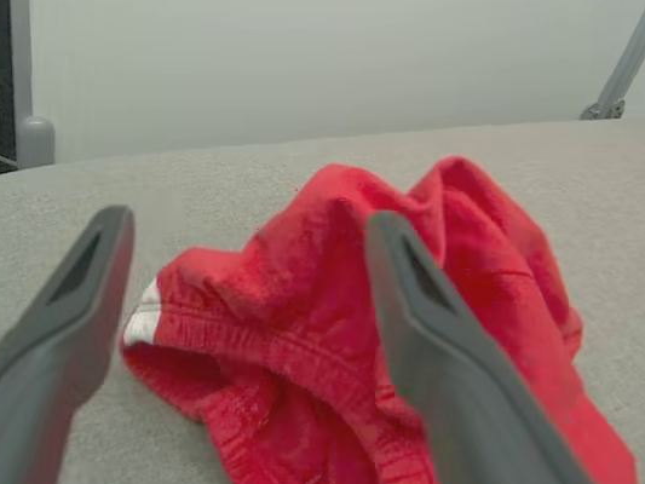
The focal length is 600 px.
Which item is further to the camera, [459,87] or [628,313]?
[459,87]

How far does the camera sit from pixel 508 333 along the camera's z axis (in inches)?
7.33

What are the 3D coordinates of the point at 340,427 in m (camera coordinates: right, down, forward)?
(0.006, 0.066, 0.219)

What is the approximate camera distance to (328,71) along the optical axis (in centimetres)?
79.4

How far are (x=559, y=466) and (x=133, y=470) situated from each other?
0.195 meters

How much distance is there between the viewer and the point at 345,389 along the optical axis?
0.664 ft

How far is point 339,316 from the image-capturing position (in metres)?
0.198

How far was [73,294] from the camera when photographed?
0.081 meters

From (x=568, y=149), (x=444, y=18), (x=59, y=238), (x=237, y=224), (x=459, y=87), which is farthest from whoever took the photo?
(x=459, y=87)

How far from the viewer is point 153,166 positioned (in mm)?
410

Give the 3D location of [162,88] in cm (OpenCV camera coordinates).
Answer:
(-19.4, -18.6, 68.7)

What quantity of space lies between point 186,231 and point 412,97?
2.113 feet

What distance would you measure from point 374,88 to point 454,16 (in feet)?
0.495

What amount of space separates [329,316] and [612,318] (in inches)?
8.87

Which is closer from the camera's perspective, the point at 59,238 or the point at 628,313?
the point at 59,238

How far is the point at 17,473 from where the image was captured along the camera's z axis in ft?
0.205

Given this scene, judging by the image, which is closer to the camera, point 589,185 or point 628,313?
point 628,313

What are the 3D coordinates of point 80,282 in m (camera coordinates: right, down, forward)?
(-0.036, 0.006, 0.084)

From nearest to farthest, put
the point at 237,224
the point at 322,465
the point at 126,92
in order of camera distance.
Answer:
the point at 322,465 → the point at 237,224 → the point at 126,92

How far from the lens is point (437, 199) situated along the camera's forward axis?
18.6cm

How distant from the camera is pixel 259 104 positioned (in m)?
0.774

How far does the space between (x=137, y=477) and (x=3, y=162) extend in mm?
559

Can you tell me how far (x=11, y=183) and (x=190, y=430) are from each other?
231 mm
